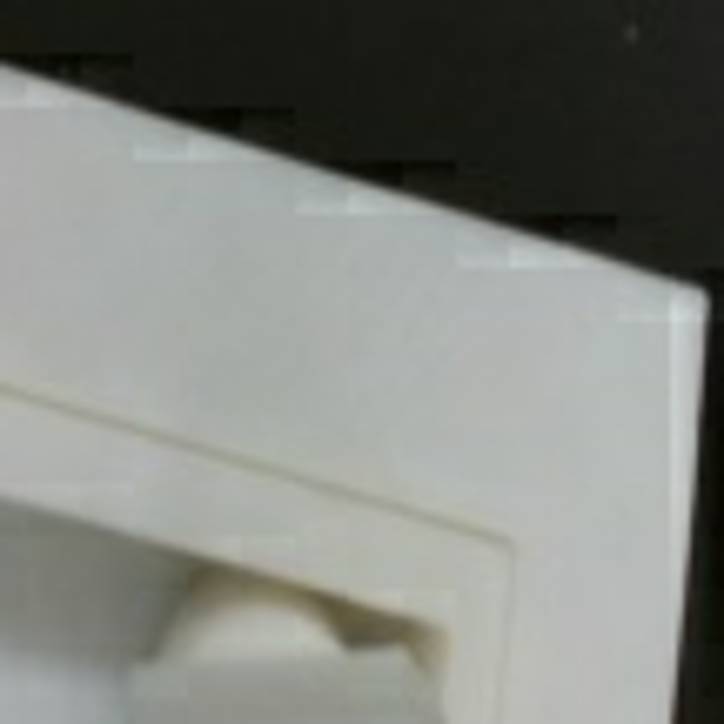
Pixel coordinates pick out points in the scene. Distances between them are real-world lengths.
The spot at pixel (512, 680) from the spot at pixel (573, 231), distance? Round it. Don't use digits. five centimetres
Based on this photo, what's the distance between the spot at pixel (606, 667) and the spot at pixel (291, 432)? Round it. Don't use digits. four centimetres
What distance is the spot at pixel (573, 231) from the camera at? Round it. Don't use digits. sixteen centimetres
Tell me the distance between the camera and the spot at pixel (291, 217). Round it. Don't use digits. twelve centimetres
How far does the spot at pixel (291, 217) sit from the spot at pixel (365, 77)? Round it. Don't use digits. three centimetres
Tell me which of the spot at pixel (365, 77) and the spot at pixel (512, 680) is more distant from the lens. the spot at pixel (365, 77)
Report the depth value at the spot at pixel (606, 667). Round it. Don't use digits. thirteen centimetres
